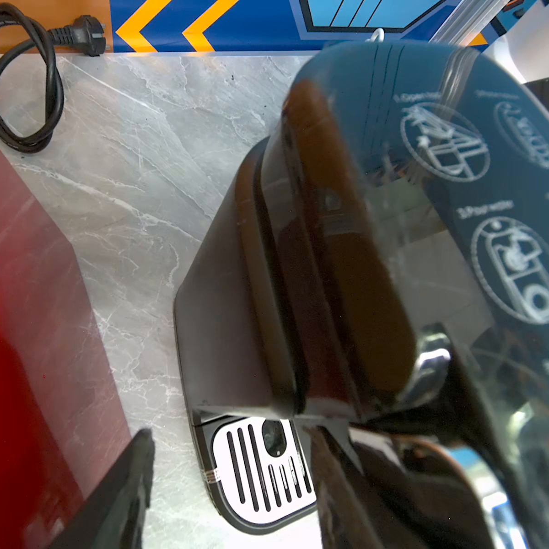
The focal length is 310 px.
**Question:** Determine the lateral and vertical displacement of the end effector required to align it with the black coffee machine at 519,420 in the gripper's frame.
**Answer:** right by 5.1 centimetres; up by 4.1 centimetres

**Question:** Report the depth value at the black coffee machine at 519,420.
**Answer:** 5.5 centimetres

